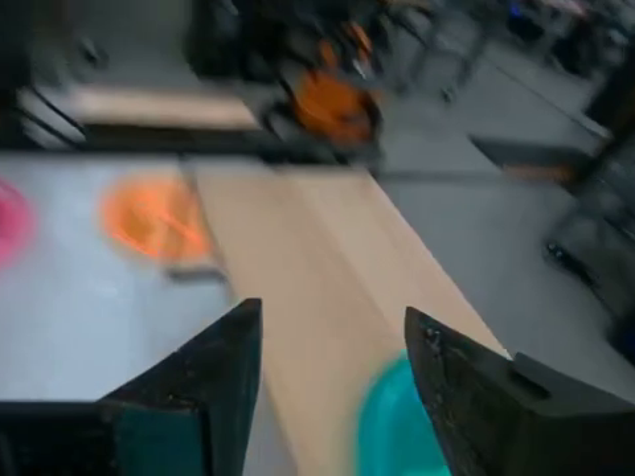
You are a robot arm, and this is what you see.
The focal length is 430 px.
Operator: Judge whether the spot at (221,77) lies more than 130 cm away from the camera.
Robot: Yes.
Operator: From the spot at (475,271), how far is the spot at (577,57) in cm? Just the number.
Robot: 420.3
Operator: What depth would a depth sensor at the camera report for the spot at (435,405) in cm? Just the number.
Robot: 8.9
Operator: please estimate depth for the spot at (455,458)
Answer in cm. Just the number.
Robot: 8.1
Operator: Range to the spot at (577,57) in cm? Just the number.
Robot: 496.3
Operator: Estimate how far from the lens the spot at (344,221) is. Answer in cm. Just the number.
Robot: 38.2
